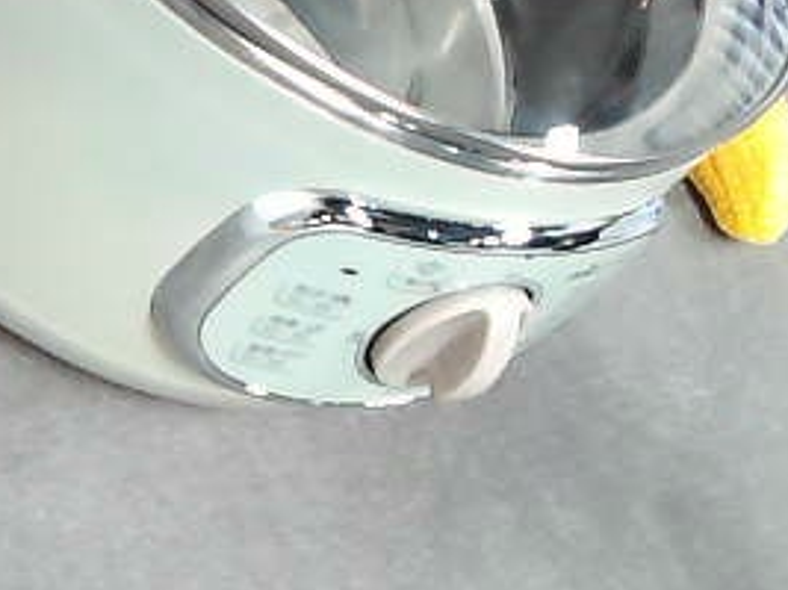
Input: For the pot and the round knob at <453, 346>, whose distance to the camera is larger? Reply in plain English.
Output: The round knob sits farther back.
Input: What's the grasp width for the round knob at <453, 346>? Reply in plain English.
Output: Somewhere near 33mm.
